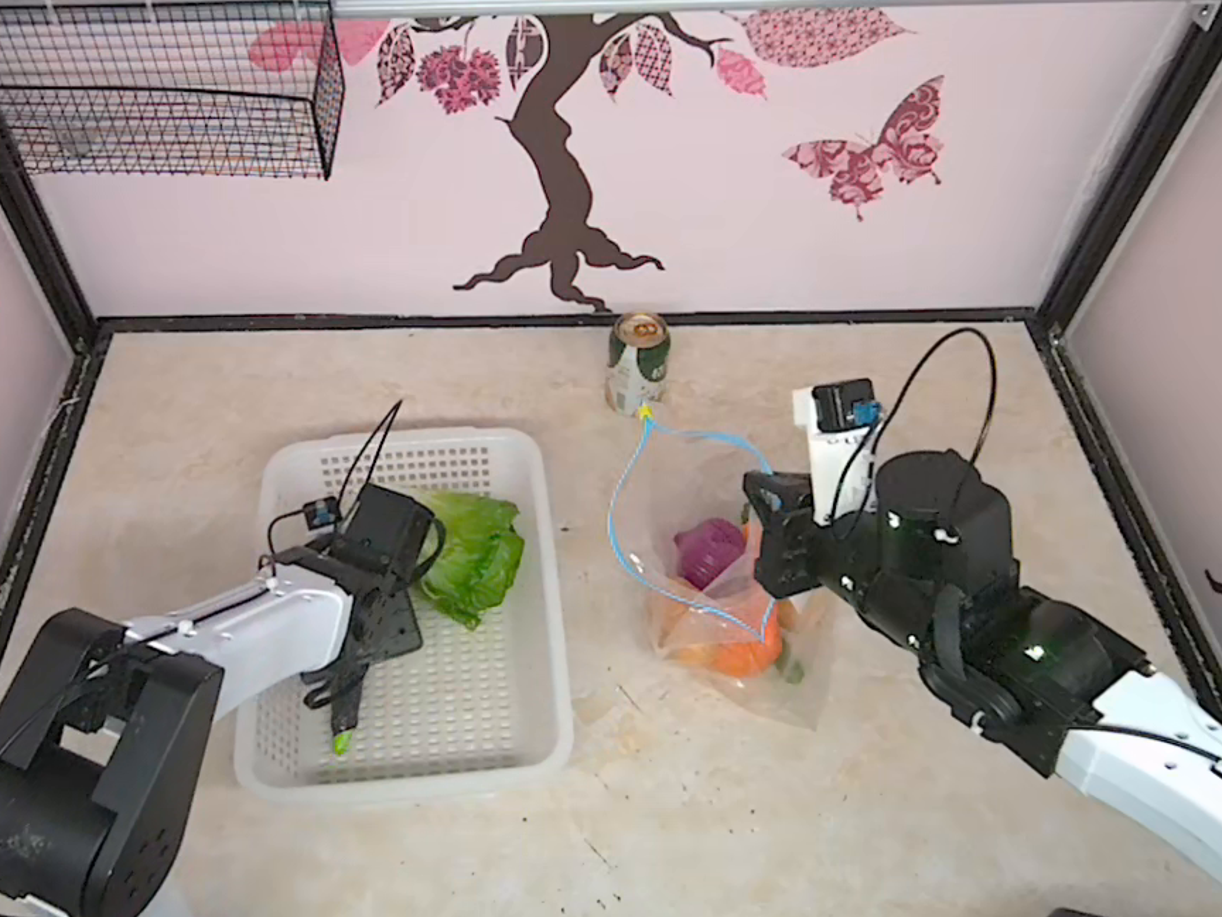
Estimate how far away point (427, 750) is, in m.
0.907
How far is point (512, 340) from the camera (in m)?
1.235
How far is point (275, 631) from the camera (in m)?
0.600
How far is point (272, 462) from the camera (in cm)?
99.0
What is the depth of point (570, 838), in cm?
86.0
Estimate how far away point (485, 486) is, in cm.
102.9
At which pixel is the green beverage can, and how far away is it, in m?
(647, 331), 1.075 m
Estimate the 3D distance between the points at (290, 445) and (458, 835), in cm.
38.9
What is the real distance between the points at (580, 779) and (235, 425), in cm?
54.2
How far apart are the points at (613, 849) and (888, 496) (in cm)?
44.4
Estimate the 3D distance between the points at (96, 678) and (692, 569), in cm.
54.4
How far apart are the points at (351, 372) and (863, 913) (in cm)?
75.3
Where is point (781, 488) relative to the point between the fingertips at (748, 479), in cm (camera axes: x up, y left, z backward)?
-0.3, -0.9, 6.4
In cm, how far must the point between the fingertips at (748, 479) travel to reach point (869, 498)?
10.6
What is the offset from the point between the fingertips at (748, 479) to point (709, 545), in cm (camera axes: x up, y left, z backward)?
-6.9, 0.4, -14.7
